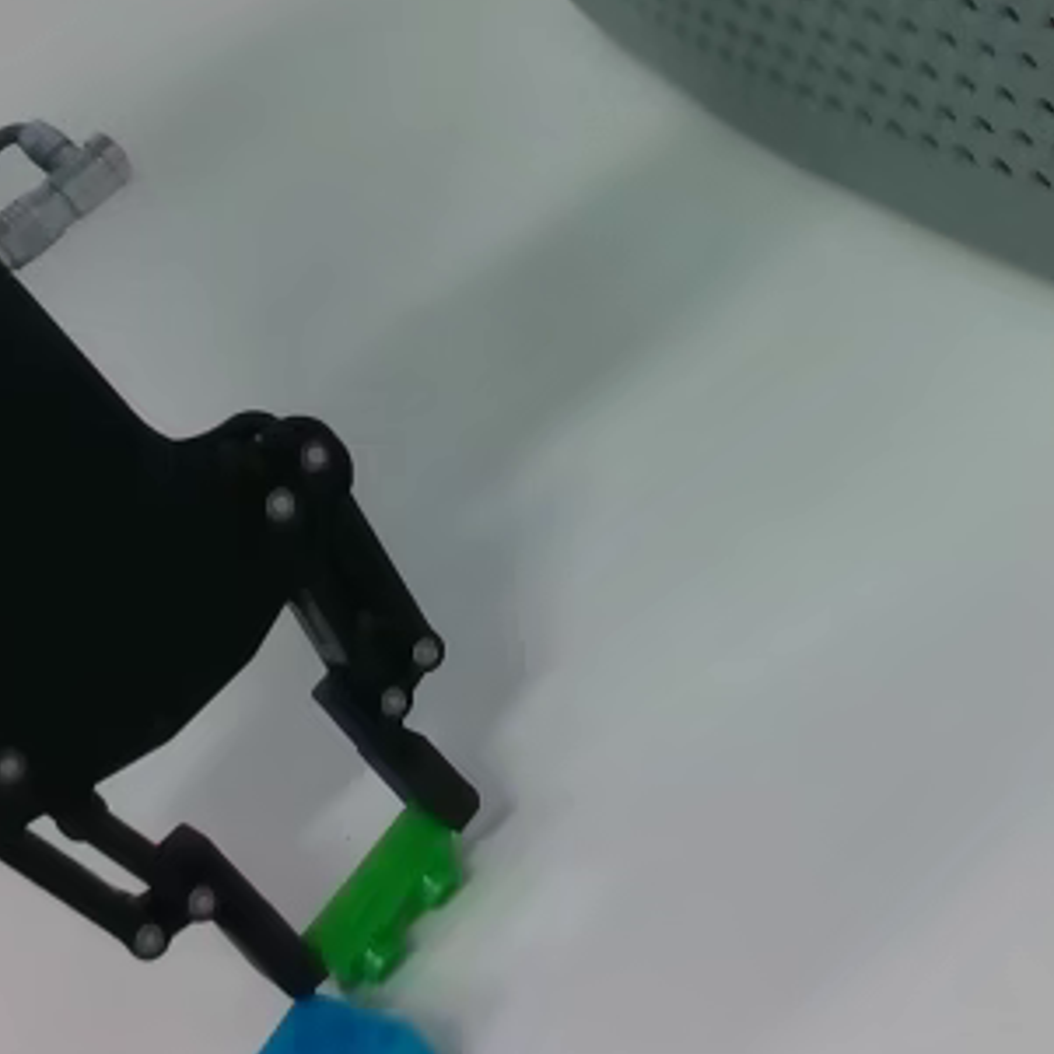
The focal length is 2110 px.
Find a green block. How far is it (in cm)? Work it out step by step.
Position in the image: (407, 877)
Edge pixels: (334, 971), (446, 831)
Apparent size = sqrt((446 - 334)^2 + (971 - 831)^2) = 179 px
Actual size ≈ 3.0 cm
Distance = focal length * actual size / apparent size = 2110 * 3.0 / 179 = 35.4 cm
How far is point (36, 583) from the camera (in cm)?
32.2
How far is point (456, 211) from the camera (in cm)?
55.2
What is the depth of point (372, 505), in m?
0.479
